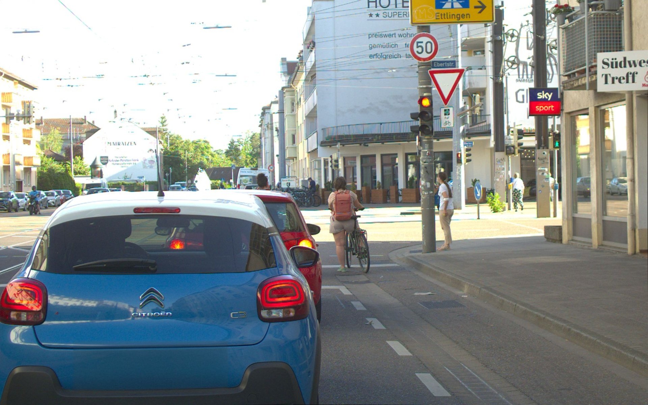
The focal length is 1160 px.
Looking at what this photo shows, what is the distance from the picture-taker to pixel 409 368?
9.69 metres

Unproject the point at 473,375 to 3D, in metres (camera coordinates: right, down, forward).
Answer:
(1.23, 1.42, 9.37)

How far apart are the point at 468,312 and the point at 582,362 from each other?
158 inches

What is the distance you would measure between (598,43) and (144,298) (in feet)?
48.8

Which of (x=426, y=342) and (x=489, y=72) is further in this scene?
(x=489, y=72)

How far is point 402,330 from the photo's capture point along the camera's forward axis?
40.4ft

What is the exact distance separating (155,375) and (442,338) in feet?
21.5

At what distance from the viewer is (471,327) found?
40.3 feet

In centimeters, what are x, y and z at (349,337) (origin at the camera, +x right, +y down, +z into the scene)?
(28, 140, 1173)

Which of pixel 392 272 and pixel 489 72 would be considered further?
pixel 489 72

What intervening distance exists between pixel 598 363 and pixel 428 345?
2037 mm

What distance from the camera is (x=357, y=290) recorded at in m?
17.1

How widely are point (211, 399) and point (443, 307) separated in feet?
29.5

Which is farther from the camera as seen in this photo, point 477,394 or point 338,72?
point 338,72

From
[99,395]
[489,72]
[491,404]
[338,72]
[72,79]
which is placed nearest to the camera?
[99,395]

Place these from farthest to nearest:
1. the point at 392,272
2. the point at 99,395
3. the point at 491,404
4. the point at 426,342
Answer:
1. the point at 392,272
2. the point at 426,342
3. the point at 491,404
4. the point at 99,395

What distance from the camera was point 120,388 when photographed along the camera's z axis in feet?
18.2

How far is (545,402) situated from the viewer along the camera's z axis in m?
8.14

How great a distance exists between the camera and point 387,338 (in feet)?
38.3

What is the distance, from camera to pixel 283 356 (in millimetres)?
5657

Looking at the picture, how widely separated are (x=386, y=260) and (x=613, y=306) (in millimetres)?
10455

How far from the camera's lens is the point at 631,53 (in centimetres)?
1869

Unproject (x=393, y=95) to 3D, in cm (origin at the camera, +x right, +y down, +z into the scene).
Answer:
(457, -655, 7408)
